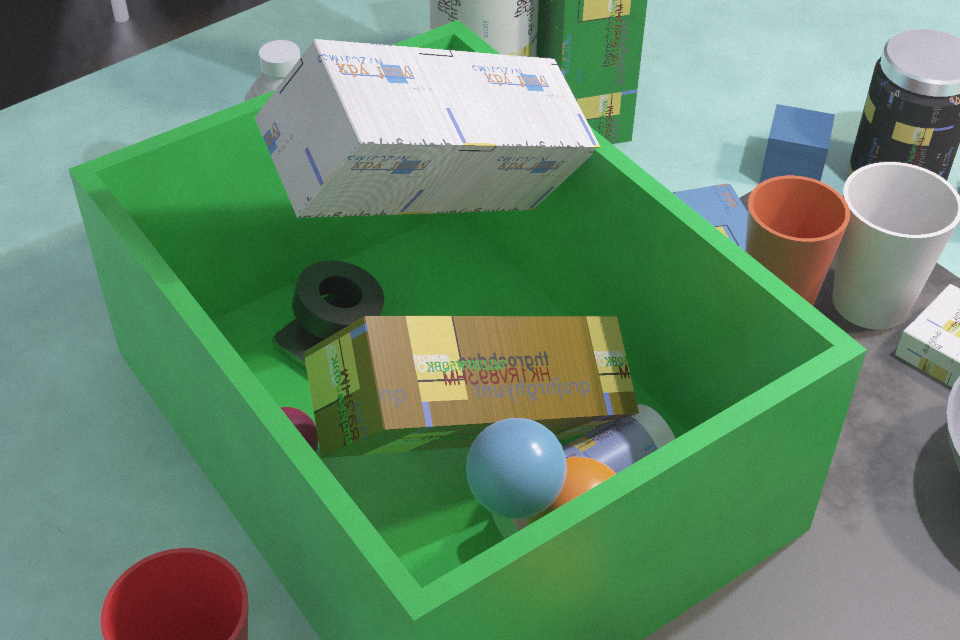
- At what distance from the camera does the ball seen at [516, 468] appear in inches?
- 28.2 inches
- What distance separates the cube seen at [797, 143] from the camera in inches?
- 41.6 inches
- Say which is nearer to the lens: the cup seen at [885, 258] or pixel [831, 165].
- The cup seen at [885, 258]
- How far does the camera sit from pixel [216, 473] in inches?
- 33.3 inches
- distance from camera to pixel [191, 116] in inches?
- 45.5 inches
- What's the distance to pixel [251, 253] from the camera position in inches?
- 37.8 inches
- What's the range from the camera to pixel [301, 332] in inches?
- 37.7 inches
